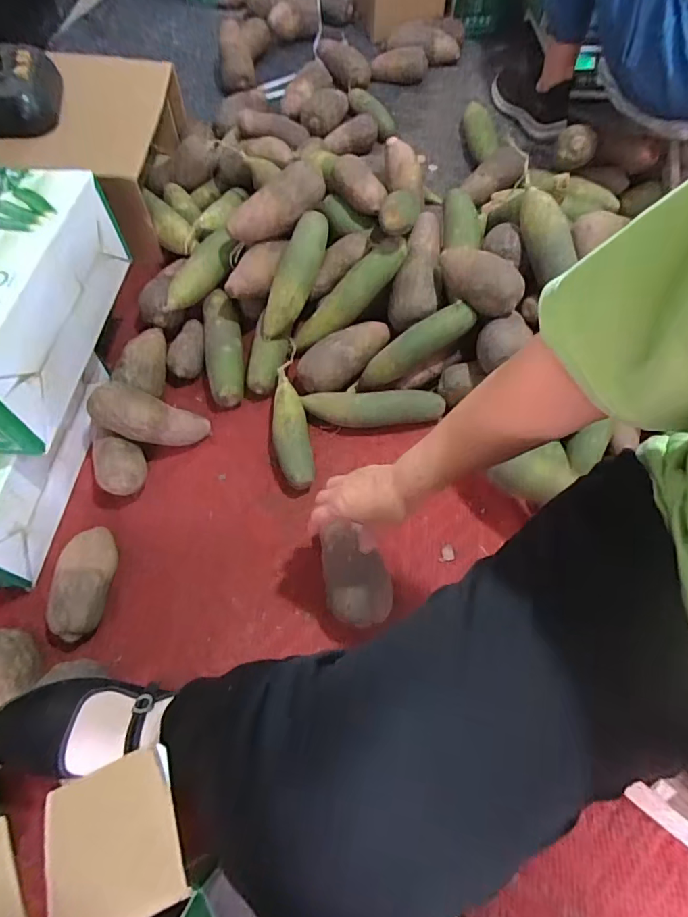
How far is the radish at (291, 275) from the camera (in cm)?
75.2
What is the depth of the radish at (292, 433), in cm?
71.8
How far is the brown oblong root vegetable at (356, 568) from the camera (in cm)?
59.3
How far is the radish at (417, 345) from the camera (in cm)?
71.8
